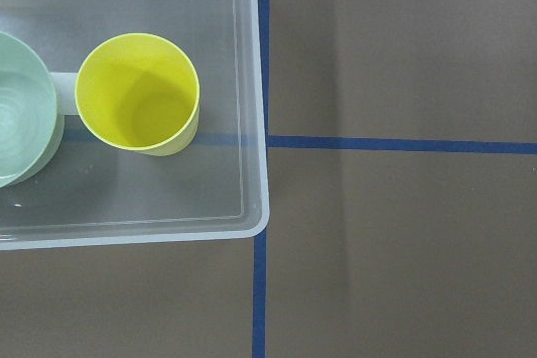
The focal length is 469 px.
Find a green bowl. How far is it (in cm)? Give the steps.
Location: (11, 125)
Edge pixels: (22, 42), (22, 180)
Size in pixels = 180 − 42 = 138 px
Real size ≈ 9.9 cm
Depth = focal length × real size / size in pixels = 469 × 9.9 / 138 = 33.6 cm
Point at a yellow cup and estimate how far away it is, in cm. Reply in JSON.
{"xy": [138, 94], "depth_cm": 36.7}
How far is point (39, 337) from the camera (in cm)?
34.9
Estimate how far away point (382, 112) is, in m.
0.403
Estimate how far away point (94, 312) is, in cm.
35.5
